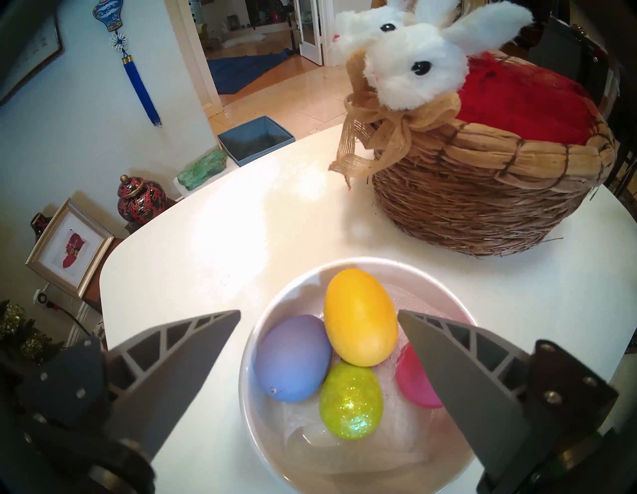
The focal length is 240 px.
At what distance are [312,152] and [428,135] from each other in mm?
222

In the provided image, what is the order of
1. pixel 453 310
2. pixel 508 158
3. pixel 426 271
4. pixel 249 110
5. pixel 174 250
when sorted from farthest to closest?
1. pixel 249 110
2. pixel 174 250
3. pixel 426 271
4. pixel 453 310
5. pixel 508 158

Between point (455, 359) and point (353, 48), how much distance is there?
0.575 feet

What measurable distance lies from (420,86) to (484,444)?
154 mm

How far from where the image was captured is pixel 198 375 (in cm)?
7.9

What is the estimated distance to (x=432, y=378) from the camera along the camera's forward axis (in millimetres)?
81

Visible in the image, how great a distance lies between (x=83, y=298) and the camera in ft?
2.601

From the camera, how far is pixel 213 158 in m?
1.135

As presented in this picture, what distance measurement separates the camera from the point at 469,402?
6.4 cm

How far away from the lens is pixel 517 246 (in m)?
0.189

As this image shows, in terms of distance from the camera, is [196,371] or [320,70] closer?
[196,371]

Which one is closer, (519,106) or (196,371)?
(196,371)

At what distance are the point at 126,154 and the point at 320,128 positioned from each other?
140.6 cm

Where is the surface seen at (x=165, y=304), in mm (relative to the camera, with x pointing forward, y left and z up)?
(216, 145, -55)

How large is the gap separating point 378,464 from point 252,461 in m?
0.085

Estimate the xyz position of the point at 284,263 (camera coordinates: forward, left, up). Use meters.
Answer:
(0.230, 0.032, -0.016)

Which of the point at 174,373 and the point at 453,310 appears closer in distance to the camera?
the point at 174,373

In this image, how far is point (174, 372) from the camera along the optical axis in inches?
2.63

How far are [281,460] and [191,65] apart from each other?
8.993 ft

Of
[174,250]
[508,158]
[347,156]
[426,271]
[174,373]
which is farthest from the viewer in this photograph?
[174,250]

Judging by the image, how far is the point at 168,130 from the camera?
108.3cm

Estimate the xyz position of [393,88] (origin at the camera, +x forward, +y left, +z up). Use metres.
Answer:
(0.119, -0.039, 0.083)

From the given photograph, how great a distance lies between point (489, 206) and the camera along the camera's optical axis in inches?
5.97
